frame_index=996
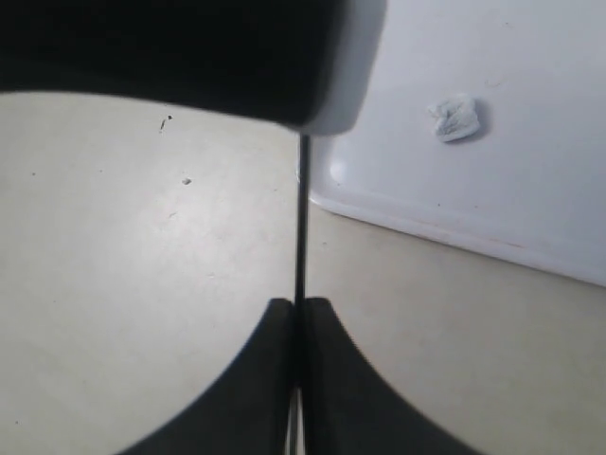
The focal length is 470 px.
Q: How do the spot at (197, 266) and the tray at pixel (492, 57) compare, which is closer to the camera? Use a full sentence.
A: Weighing the spot at (197, 266) against the tray at pixel (492, 57) for camera distance, the nearer is the tray at pixel (492, 57).
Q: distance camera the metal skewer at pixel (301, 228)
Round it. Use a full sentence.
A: Along the camera's viewing axis, the metal skewer at pixel (301, 228) is 29 cm out.
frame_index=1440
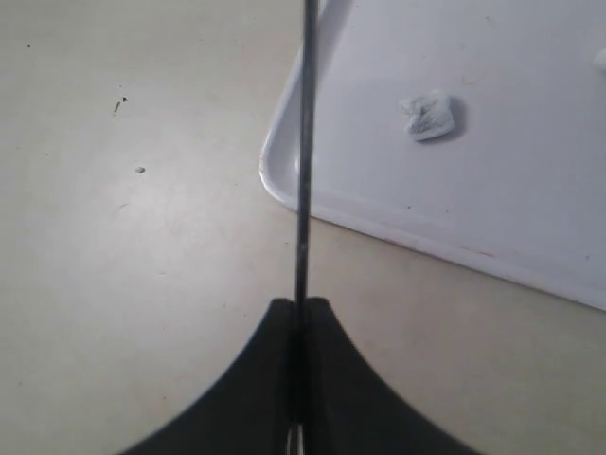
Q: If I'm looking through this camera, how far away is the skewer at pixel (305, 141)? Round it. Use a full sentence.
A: The camera is separated from the skewer at pixel (305, 141) by 28 cm.
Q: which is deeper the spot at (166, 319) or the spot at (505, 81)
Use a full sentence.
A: In terms of distance to the camera, between the spot at (166, 319) and the spot at (505, 81) the larger belongs to the spot at (166, 319).
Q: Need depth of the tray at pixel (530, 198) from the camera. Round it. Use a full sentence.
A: Relative to the camera, the tray at pixel (530, 198) sits at a depth of 22 cm.
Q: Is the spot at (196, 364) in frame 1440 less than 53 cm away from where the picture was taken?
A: yes
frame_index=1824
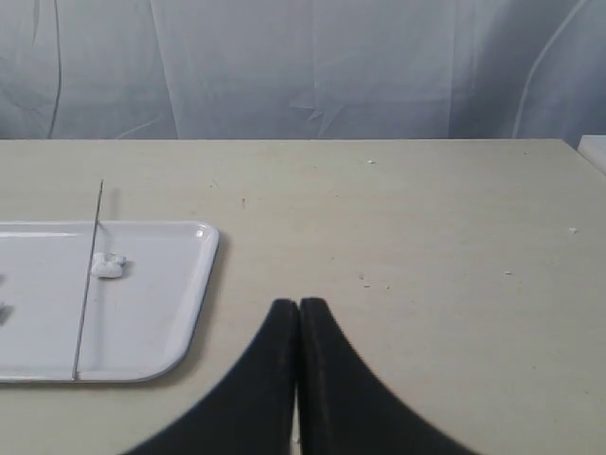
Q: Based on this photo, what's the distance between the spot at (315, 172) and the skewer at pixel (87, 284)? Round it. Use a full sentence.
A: Taking depth into account, the spot at (315, 172) and the skewer at pixel (87, 284) are 30 cm apart.
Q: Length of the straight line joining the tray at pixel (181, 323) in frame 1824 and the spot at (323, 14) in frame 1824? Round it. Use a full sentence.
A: The straight-line distance between the tray at pixel (181, 323) in frame 1824 and the spot at (323, 14) in frame 1824 is 49 cm.
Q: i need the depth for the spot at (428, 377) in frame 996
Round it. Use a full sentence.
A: Measured from the camera, the spot at (428, 377) in frame 996 is 24 cm away.
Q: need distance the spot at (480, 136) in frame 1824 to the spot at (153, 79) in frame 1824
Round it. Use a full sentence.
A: The spot at (480, 136) in frame 1824 and the spot at (153, 79) in frame 1824 are 52 cm apart.
